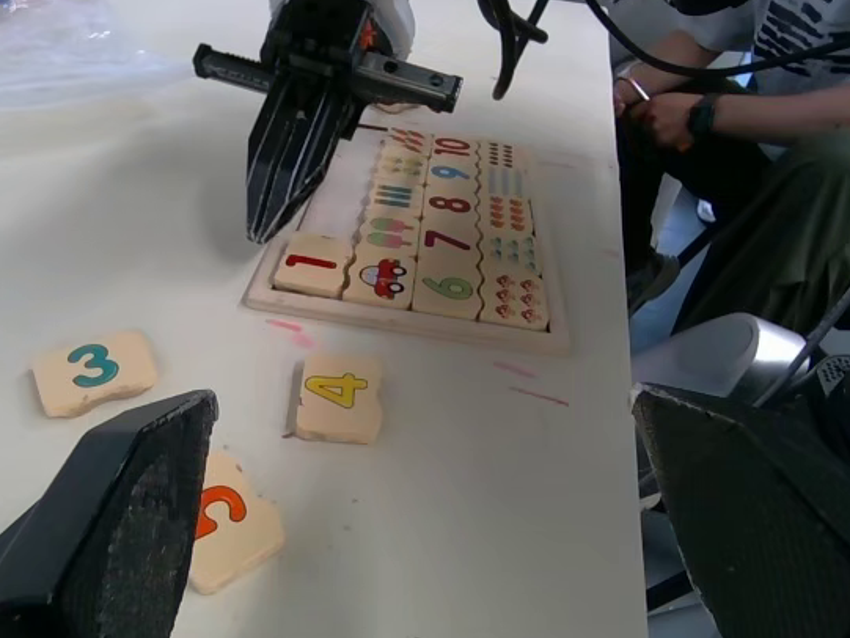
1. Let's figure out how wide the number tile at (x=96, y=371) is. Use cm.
roughly 3.7 cm
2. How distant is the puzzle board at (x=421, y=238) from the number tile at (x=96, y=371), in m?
Just about 0.153 m.
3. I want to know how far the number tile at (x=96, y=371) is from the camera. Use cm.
I'd estimate 20.7 cm.
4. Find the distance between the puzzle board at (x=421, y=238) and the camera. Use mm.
It's roughly 288 mm from the lens.
